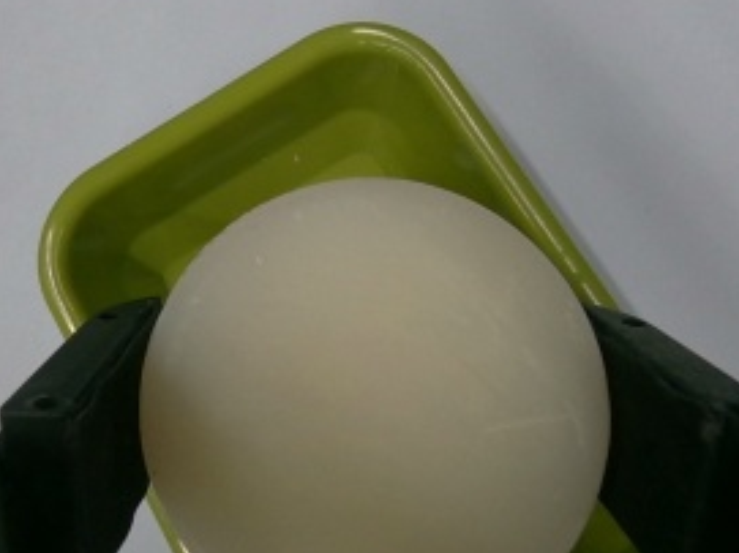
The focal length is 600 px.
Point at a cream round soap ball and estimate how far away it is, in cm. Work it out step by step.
Pixel: (377, 390)
Edges: (143, 399), (606, 399)
Span in the image = 606 - 143 = 463 px
Actual span: about 6.3 cm
Distance = focal length * actual span / span in the image = 600 * 6.3 / 463 = 8.2 cm
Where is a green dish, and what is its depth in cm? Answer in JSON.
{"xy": [353, 107], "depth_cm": 13.3}
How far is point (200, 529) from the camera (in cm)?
8.1
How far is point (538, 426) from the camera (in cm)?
7.6
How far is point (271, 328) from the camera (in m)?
0.076
